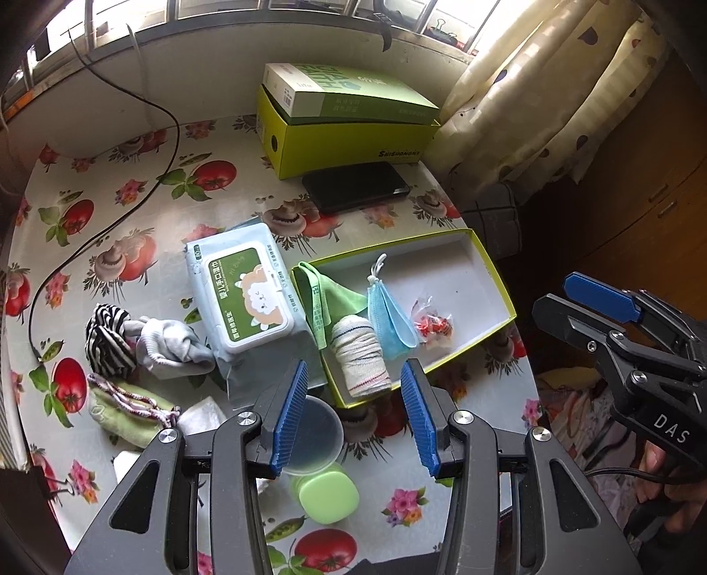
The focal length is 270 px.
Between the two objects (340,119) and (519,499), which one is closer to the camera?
(519,499)

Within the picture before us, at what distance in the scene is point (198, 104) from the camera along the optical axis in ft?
1.06

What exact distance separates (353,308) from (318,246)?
96 mm

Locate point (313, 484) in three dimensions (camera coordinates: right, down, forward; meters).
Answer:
(-0.031, 0.153, 0.182)

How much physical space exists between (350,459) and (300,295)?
7.14 inches

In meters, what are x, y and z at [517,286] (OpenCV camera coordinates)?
(0.645, -0.039, 0.922)

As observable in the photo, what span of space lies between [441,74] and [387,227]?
395mm

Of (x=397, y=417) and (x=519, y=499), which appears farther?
(x=397, y=417)

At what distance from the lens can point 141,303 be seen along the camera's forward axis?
24.5cm

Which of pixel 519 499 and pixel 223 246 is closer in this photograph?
pixel 519 499

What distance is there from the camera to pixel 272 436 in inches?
2.83

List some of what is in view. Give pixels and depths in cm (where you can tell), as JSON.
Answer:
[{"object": "grey sock", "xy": [170, 345], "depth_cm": 20.3}, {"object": "tomato-print tablecloth", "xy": [163, 212], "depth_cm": 29.3}, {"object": "black-and-white striped sock", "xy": [106, 336]}, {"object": "green label", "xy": [245, 299], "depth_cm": 21.9}, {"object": "green drawstring pouch", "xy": [121, 415]}, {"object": "folded green cloth", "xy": [327, 297], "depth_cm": 26.5}]

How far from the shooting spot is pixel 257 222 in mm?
283

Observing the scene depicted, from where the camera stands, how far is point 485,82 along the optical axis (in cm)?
34.6

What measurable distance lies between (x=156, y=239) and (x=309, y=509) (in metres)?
0.34

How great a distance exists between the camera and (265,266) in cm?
23.7

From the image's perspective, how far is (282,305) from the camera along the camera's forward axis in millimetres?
227

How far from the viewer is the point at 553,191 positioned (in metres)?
0.71
